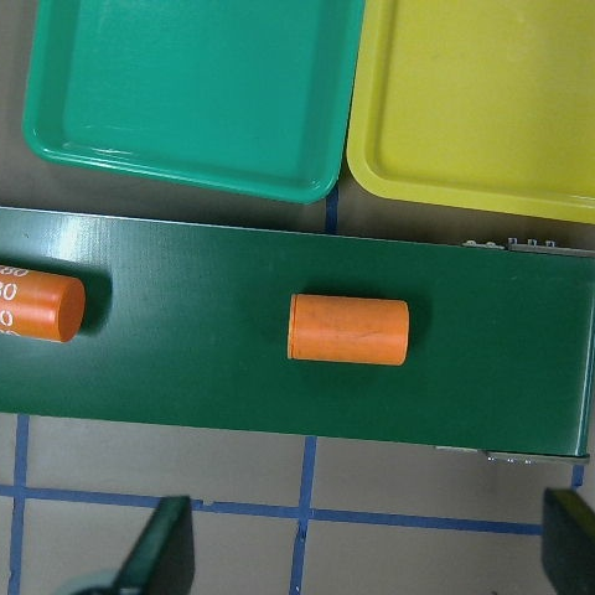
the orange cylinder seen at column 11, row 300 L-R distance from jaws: Left: 22.3 cm
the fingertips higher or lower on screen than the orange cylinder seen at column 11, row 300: Lower
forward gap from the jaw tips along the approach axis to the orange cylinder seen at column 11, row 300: 23.6 cm
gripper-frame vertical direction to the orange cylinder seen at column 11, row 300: Up
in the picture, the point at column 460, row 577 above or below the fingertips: Below
